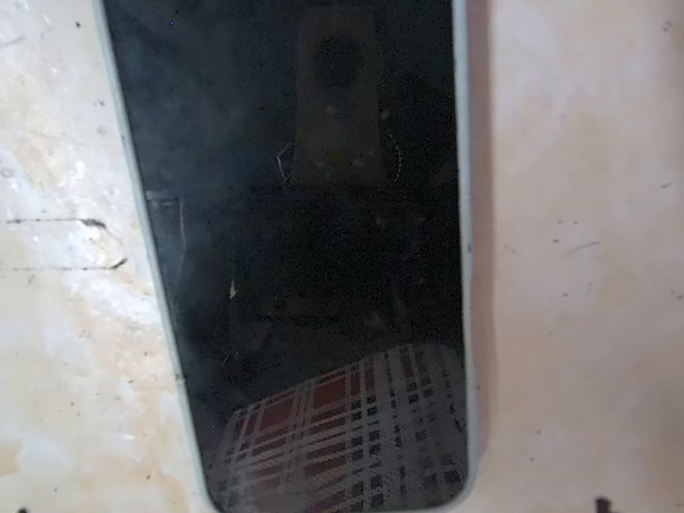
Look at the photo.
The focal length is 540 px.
Q: Between the point at <472, 457> and the phone @ <289, 161>, which is at greater depth?
A: point at <472, 457>
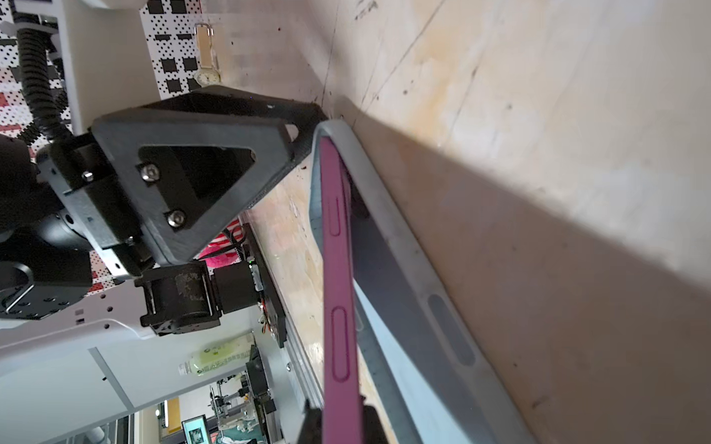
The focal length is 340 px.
Q: Between the point at <379, 124> and the point at <467, 23>, which is at greater depth?
A: point at <379, 124>
